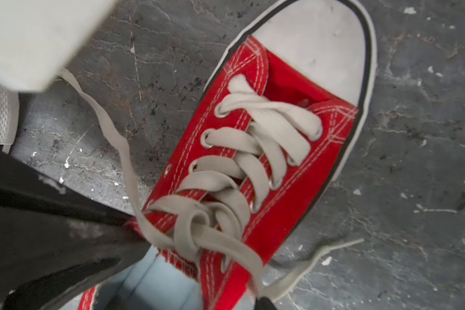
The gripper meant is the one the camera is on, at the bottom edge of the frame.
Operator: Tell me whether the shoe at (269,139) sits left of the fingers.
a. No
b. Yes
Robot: a
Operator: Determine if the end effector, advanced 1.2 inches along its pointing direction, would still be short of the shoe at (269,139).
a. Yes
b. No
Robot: a
